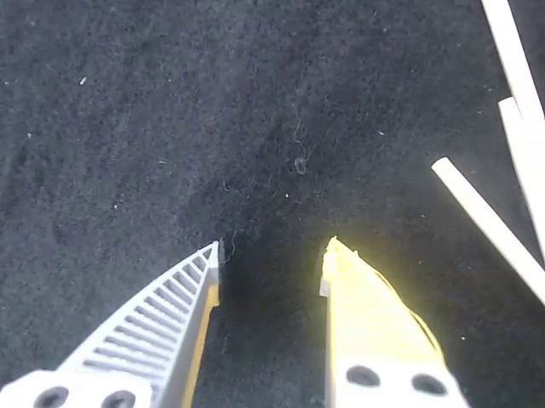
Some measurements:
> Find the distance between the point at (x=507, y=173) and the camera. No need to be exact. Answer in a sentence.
Seen from the camera, the point at (x=507, y=173) lies at a depth of 132mm.
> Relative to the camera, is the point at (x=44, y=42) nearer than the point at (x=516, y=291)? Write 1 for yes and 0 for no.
0
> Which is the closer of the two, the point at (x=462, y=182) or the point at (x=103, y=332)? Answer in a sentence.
Comparing the point at (x=462, y=182) and the point at (x=103, y=332), the smaller distance from the camera belongs to the point at (x=103, y=332).
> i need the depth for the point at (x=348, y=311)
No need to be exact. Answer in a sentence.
The estimated depth of the point at (x=348, y=311) from the camera is 92mm.
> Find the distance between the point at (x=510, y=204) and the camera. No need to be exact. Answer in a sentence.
From where the picture was taken, the point at (x=510, y=204) is about 131mm away.
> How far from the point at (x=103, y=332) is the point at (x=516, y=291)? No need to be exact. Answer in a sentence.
The distance from the point at (x=516, y=291) to the point at (x=103, y=332) is 127mm.
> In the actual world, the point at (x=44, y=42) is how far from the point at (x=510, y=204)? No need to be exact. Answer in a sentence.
A string stretched from the point at (x=44, y=42) to the point at (x=510, y=204) would measure 186mm.
